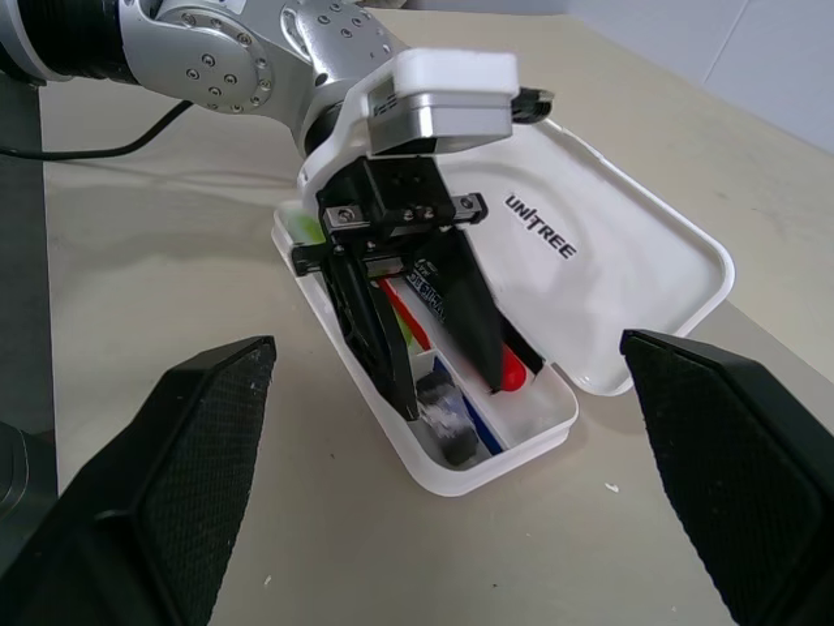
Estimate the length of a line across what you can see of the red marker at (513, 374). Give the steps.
Real span ≈ 1.7 cm
Edges: (513, 392), (515, 355)
Span in pixels = sqrt((515 - 513)^2 + (392 - 355)^2) = 37 px
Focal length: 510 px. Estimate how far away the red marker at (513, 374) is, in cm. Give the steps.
Depth = focal length * real span / span in pixels = 510 * 1.7 / 37 = 23.4 cm
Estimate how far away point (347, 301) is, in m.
0.204
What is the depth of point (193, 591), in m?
0.065
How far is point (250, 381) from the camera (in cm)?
9.0
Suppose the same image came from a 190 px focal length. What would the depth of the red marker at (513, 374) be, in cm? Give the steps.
Depth = focal length * real span / span in pixels = 190 * 1.7 / 37 = 8.7 cm
